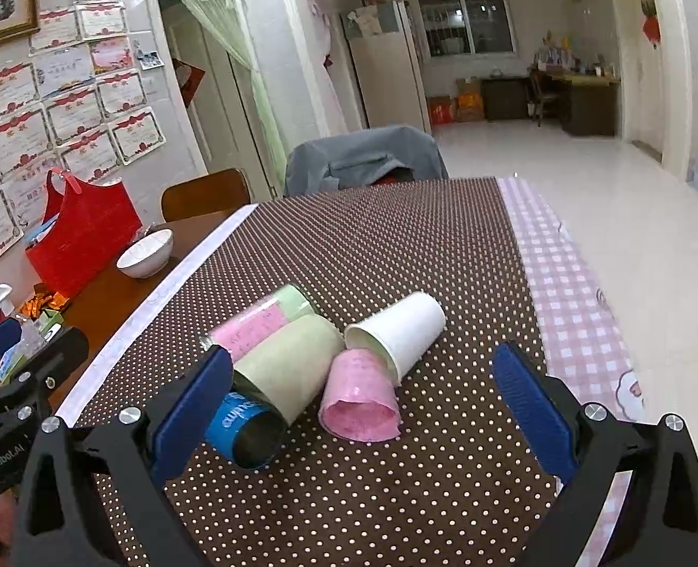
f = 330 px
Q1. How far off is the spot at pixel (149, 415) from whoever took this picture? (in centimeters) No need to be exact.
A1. The depth is 7 cm.

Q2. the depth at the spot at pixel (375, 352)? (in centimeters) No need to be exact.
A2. Its depth is about 30 cm.

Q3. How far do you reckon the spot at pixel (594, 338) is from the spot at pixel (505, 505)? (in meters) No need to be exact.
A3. About 0.21 m, straight-line.

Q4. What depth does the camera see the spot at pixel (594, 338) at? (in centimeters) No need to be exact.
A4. It's 28 cm away.

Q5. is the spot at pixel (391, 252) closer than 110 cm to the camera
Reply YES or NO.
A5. YES

